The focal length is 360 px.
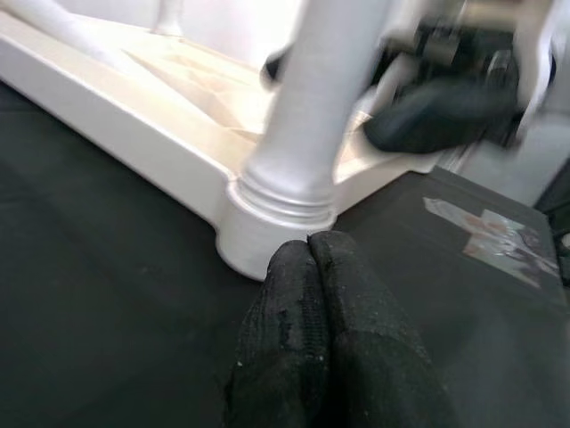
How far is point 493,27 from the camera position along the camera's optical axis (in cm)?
16.8

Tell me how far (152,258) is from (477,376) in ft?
0.503

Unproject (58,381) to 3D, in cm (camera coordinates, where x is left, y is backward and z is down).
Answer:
(6.8, -10.8, 4.9)

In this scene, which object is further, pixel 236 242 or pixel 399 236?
pixel 399 236

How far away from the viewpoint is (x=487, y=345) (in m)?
0.182

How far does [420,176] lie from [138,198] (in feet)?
1.073

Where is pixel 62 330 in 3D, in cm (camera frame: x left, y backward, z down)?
(7.6, -12.2, 3.9)

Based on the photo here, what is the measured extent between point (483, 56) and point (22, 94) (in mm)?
298

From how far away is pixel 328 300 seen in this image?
0.217 feet

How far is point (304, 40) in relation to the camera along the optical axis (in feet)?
0.398

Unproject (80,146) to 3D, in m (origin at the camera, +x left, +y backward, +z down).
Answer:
(0.129, -0.226, -0.043)

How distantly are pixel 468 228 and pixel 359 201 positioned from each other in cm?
10.7

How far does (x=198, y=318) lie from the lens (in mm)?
142

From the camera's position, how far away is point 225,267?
0.165 m

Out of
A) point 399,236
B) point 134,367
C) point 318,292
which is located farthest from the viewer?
point 399,236

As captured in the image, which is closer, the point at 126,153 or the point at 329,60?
the point at 329,60

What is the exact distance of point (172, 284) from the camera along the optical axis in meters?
0.154

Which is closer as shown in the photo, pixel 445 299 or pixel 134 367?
pixel 134 367

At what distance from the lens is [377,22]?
117 mm

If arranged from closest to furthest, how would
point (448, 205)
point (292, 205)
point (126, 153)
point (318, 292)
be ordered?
point (318, 292) → point (292, 205) → point (126, 153) → point (448, 205)

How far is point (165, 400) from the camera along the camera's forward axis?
111 mm

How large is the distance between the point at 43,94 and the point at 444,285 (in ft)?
0.918

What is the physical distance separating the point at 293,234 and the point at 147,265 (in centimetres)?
6.6
